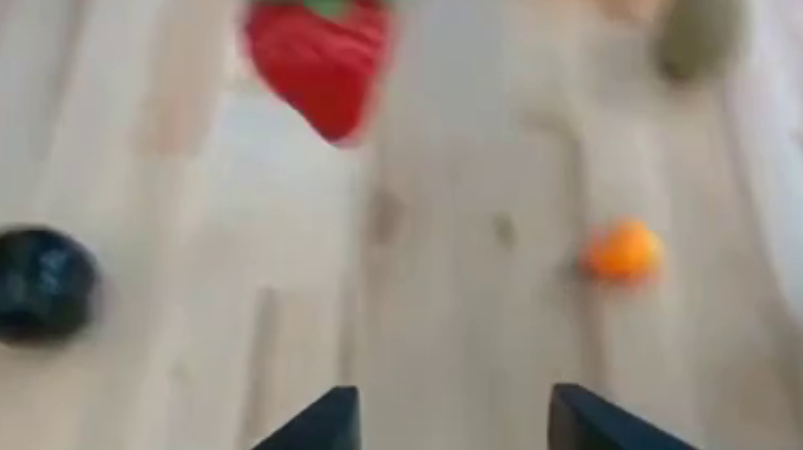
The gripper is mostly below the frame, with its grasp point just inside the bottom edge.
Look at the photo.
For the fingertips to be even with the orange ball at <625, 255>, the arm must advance 24.5 centimeters.
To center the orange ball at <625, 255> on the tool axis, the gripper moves 10.1 centimeters to the right and 4.5 centimeters down.
